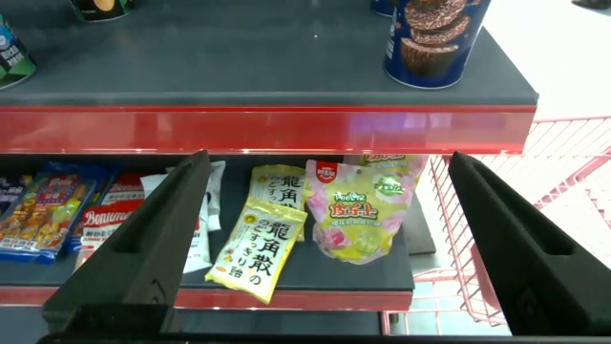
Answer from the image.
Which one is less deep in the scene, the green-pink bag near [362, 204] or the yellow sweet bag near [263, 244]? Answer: green-pink bag
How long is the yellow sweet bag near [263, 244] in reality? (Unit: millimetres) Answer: 180
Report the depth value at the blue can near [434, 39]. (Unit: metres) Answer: 0.218
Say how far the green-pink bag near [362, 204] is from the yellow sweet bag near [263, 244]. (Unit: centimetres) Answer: 21.6
